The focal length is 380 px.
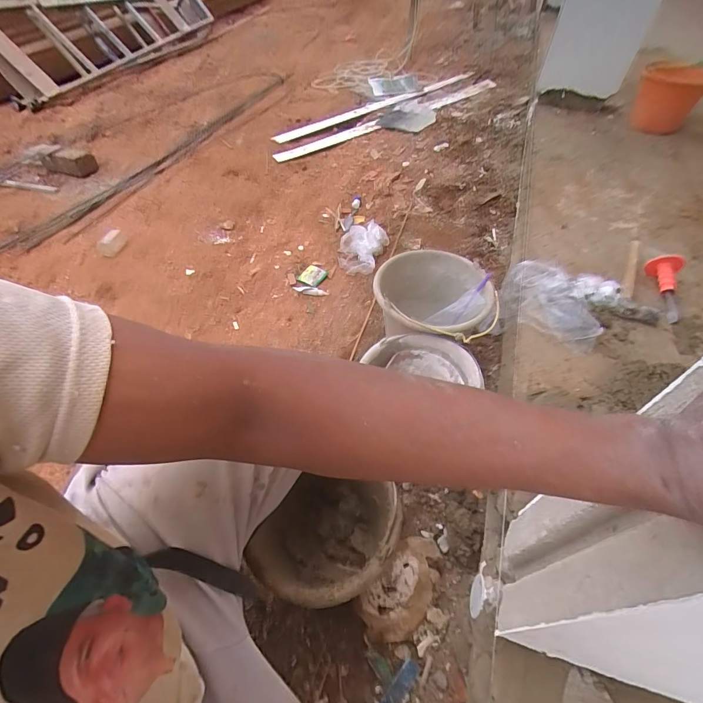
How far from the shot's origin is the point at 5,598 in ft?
0.657

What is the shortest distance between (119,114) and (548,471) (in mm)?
2878

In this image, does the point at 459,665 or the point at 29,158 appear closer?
the point at 459,665

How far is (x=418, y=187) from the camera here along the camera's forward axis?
5.170ft

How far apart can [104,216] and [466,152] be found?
1.573m

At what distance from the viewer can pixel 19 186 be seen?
5.211ft

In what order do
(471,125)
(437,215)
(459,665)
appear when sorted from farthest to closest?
(471,125), (437,215), (459,665)

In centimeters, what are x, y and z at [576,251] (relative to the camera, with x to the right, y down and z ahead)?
(63.8, -28.4, 108.9)

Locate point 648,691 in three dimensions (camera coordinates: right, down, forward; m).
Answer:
(0.341, 0.391, 0.443)

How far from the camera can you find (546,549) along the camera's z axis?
44.2 centimetres

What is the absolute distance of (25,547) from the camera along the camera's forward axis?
0.202m

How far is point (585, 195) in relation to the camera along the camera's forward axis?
50.55 inches

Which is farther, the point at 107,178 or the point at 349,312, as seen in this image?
the point at 107,178

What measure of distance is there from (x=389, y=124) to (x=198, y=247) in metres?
1.271

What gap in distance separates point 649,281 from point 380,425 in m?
1.116

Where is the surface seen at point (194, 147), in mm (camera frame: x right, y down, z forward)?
(-718, -933, 1762)

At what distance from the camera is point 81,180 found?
164.2 centimetres

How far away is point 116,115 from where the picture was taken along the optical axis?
221.2cm

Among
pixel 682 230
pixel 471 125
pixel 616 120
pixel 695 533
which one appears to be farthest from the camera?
pixel 471 125

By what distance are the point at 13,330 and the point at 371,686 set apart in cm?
72.1

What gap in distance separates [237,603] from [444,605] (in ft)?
1.295

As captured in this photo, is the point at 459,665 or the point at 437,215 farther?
the point at 437,215

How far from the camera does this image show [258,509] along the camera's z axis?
1.612 ft
